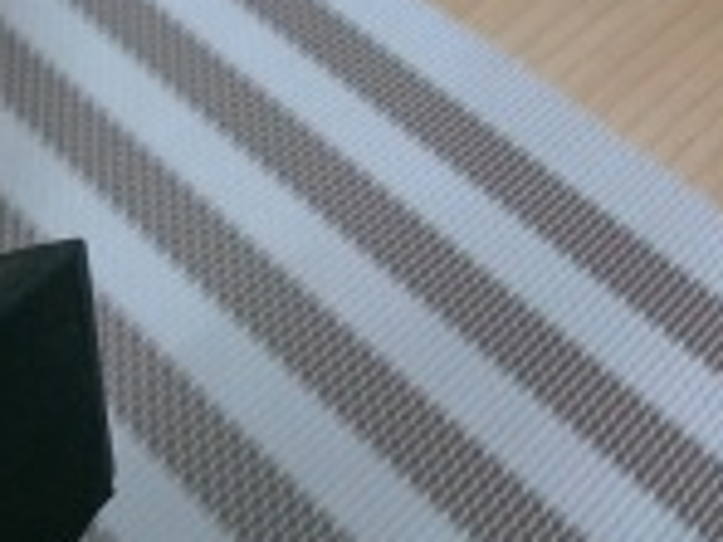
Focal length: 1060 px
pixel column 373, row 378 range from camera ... 0.165 m
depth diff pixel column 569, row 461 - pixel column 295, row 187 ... -0.030 m
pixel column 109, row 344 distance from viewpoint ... 0.172 m
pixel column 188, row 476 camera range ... 0.159 m
